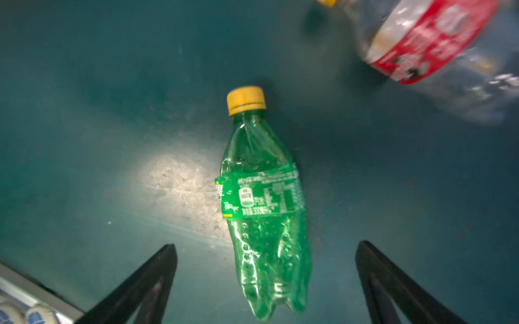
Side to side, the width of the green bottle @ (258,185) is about 0.063 m.
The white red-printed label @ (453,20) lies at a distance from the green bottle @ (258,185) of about 0.144 m.
